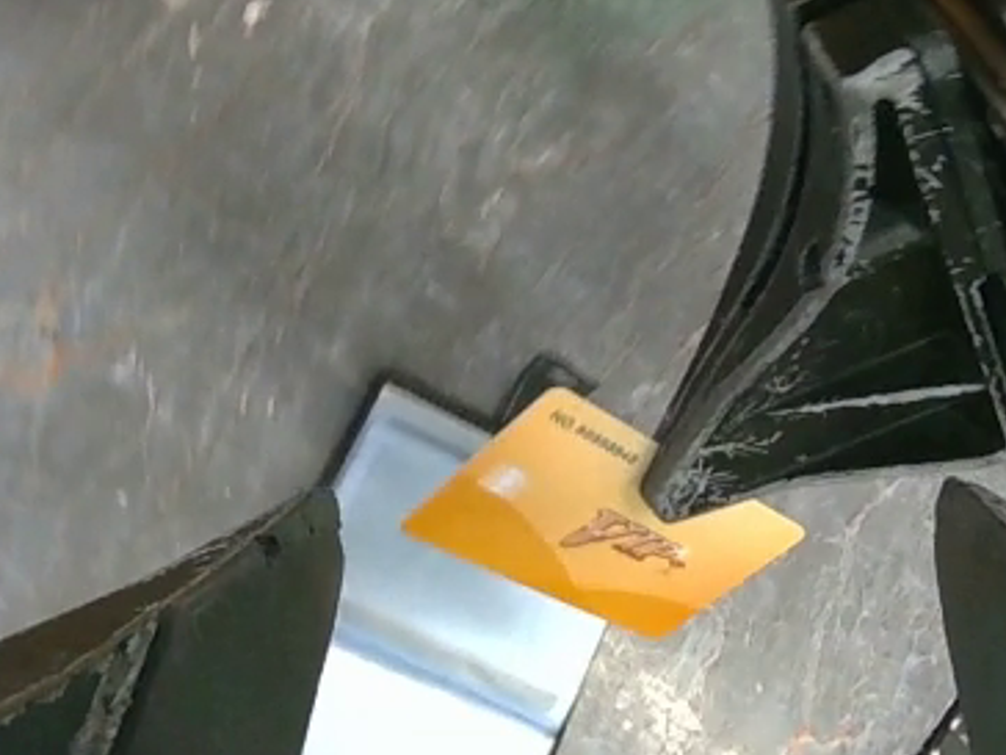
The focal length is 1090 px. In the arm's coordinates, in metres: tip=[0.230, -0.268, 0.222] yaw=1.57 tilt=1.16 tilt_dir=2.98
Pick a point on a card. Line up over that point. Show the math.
Card: at (543, 510)
Where the gripper would land: (480, 573)
Offset right in the image ≈ 0.011 m
Offset up in the image ≈ 0.013 m
Image right, in the arm's axes = (cos(yaw), sin(yaw)) = (cos(1.57), sin(1.57)) = (0.001, 1.000)
Image up, in the arm's axes = (-sin(yaw), cos(yaw)) = (-1.000, 0.001)
Move = offset right × image right + offset up × image up = 0.011 × (0.001, 1.000) + 0.013 × (-1.000, 0.001) = (-0.013, 0.011) m
Target = tip + move = (0.230, -0.268) + (-0.013, 0.011) = (0.217, -0.257) m
Length of the move = √((-0.013)² + 0.011²) = 0.017 m
Lined up before moving (within 0.02 m)? 0.017 < 0.02, so yes
